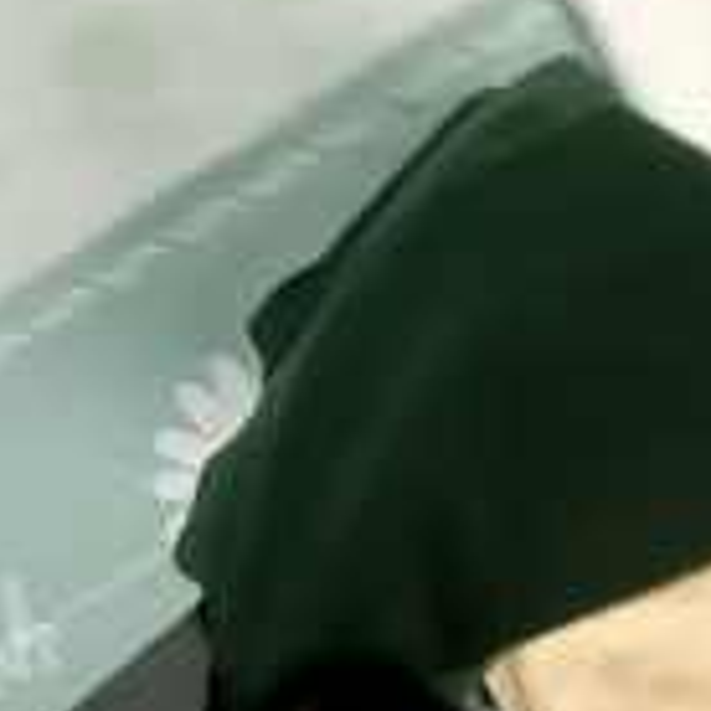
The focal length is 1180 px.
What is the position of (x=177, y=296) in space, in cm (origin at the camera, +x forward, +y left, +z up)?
(51.1, 7.7, 2.6)

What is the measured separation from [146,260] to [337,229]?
0.277 ft

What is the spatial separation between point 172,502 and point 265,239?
122 mm

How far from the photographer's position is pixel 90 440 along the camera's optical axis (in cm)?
51.6

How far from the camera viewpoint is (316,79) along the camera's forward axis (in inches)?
19.90

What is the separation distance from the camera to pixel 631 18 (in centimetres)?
49.7

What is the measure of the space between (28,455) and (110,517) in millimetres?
47

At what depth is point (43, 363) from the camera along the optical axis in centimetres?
51.7

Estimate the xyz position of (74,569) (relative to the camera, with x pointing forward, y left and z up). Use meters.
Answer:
(0.517, 0.126, -0.096)

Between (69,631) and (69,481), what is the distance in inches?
2.67

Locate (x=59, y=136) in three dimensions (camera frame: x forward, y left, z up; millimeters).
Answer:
(513, 130, 96)

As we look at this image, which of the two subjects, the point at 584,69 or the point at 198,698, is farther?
the point at 584,69

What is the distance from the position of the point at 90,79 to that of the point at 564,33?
20.1 centimetres

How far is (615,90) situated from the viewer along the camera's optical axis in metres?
0.498

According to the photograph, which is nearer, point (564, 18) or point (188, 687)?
point (188, 687)

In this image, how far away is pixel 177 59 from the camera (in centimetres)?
50.9

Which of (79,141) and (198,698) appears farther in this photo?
(79,141)

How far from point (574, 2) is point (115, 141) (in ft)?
0.655

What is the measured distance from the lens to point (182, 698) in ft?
0.484

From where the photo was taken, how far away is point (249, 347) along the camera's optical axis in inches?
20.04

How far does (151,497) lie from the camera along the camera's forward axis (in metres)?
0.514
